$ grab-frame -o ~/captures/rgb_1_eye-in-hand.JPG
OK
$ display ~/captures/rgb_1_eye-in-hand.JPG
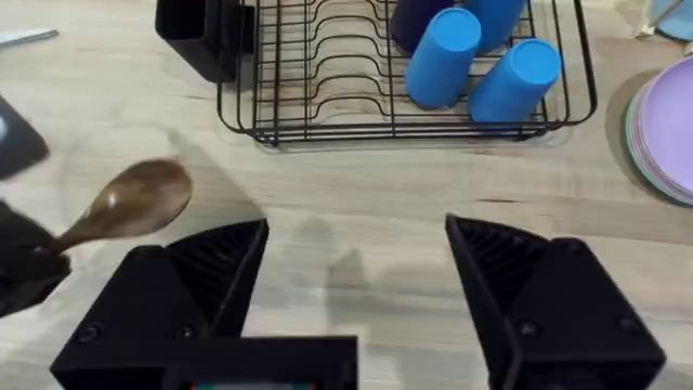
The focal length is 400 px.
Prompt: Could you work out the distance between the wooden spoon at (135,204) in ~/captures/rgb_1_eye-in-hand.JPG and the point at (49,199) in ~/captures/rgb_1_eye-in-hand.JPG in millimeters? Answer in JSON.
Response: {"estimate_mm": 215}

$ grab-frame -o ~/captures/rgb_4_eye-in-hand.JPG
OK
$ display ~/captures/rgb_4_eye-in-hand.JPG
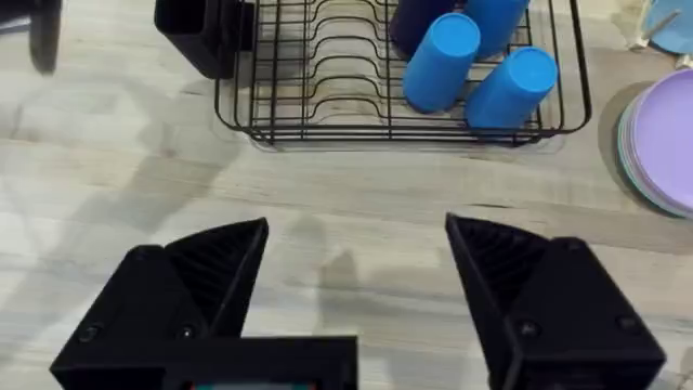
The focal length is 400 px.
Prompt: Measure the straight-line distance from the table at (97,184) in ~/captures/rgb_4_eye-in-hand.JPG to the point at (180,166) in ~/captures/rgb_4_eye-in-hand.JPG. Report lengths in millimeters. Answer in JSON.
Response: {"estimate_mm": 102}

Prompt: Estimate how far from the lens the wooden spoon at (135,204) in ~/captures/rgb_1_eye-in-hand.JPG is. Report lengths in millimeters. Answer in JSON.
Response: {"estimate_mm": 366}

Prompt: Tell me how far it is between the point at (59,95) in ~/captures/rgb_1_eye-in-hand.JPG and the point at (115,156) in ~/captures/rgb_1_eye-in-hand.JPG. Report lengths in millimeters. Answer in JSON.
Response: {"estimate_mm": 121}

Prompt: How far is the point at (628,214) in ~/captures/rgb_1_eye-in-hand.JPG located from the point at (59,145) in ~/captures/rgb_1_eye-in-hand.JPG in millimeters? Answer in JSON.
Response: {"estimate_mm": 718}

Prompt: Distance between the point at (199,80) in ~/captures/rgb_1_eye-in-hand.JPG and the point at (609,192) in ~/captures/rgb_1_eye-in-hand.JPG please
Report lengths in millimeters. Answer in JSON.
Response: {"estimate_mm": 544}

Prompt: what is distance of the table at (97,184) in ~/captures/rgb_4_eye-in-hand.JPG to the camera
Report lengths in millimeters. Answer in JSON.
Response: {"estimate_mm": 486}

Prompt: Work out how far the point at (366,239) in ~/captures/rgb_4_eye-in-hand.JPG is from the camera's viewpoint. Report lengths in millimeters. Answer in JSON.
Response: {"estimate_mm": 479}

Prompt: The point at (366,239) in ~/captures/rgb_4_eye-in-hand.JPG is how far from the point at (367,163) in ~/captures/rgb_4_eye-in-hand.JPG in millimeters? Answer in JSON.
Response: {"estimate_mm": 94}

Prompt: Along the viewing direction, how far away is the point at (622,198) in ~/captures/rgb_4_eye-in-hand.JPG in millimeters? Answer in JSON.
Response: {"estimate_mm": 498}

